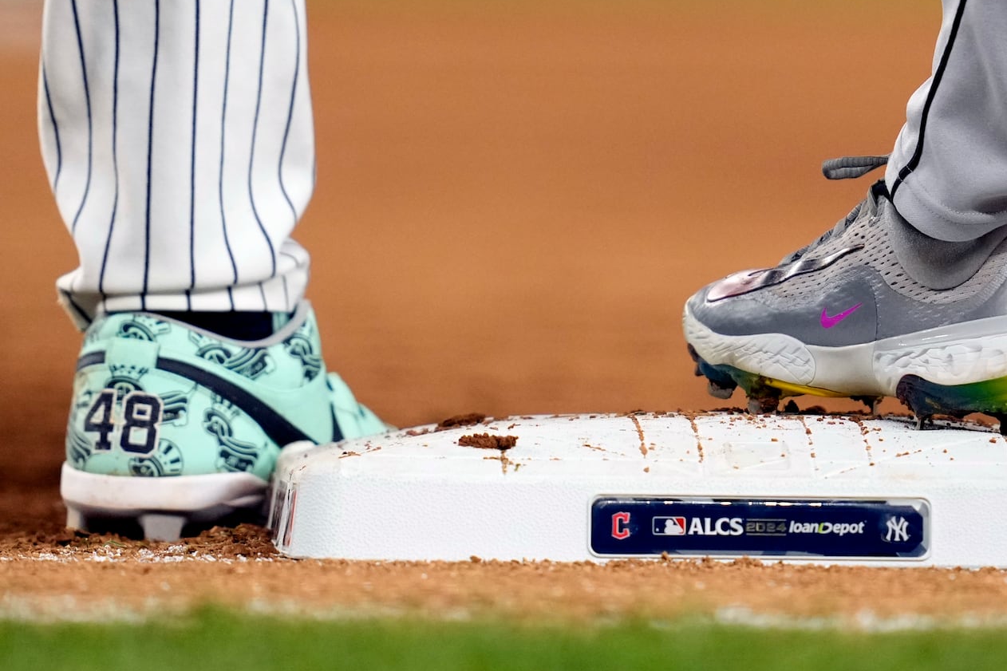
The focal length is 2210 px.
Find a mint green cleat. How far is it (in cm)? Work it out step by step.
Pixel: (195, 418)
Edge pixels: (67, 451), (342, 382)
Apparent span = √((342 − 67)² + (451 − 382)²) = 284 px
True span ≈ 15.3 cm
Distance = focal length × true span ÷ apparent span = 2210 × 15.3 ÷ 284 = 119.1 cm
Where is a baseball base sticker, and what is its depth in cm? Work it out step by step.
Pixel: (761, 528)
Edge pixels: (590, 526), (927, 528)
Apparent span = √((927 − 590)² + (528 − 526)²) = 337 px
True span ≈ 16.2 cm
Distance = focal length × true span ÷ apparent span = 2210 × 16.2 ÷ 337 = 106.2 cm
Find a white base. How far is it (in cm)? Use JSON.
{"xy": [744, 464], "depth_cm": 107.9}
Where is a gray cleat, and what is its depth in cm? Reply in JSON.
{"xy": [913, 318], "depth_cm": 115.5}
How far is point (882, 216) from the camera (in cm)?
118.2
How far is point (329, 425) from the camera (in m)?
1.268
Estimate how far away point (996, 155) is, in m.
1.090
